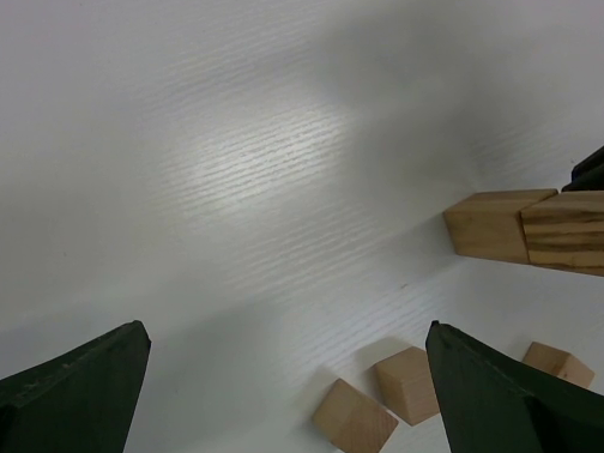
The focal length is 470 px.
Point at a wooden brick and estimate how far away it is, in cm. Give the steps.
Location: (354, 421)
Opposite edges: (322, 401), (384, 442)
Size in the image = sqrt((384 - 322)**2 + (442 - 401)**2) = 74 px
Real size ~ 4.0 cm
Depth = focal length * real size / size in the image = 470 * 4.0 / 74 = 25.4 cm
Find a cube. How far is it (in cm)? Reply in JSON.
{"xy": [559, 363], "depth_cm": 29.6}
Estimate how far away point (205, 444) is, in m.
0.249
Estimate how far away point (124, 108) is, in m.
0.214
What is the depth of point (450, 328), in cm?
13.5
